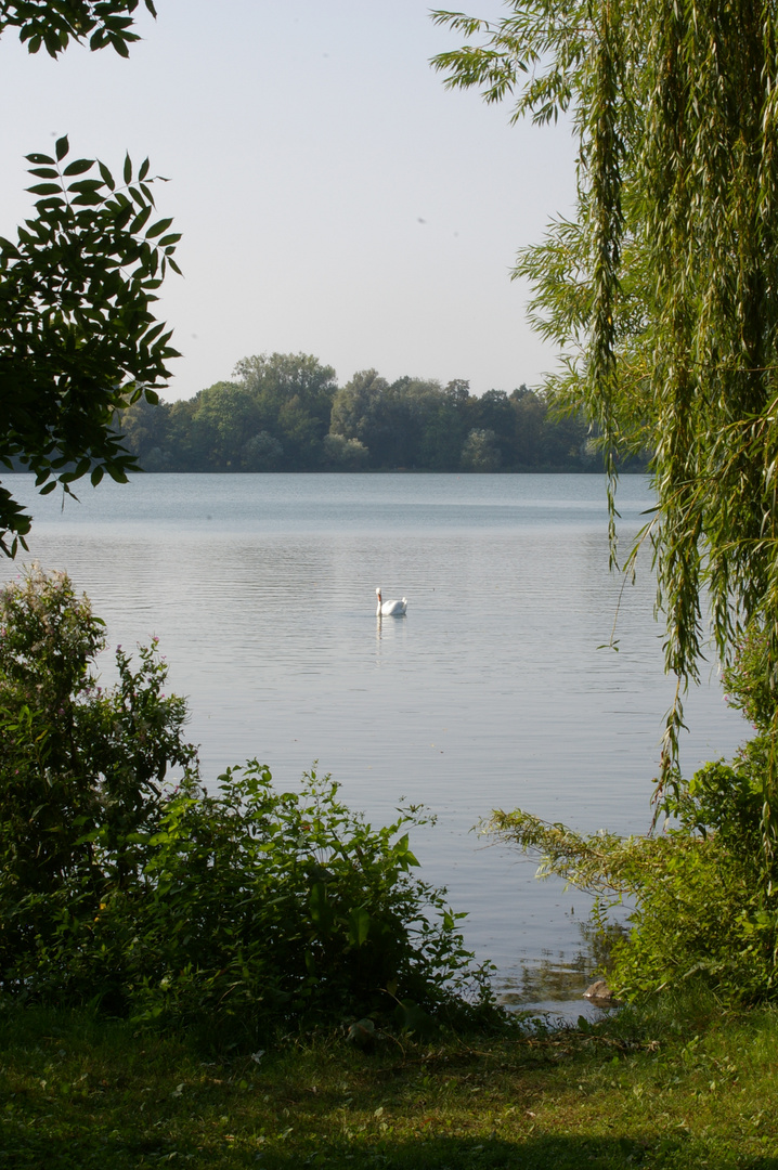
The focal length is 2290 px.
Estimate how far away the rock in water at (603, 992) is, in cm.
1437.5
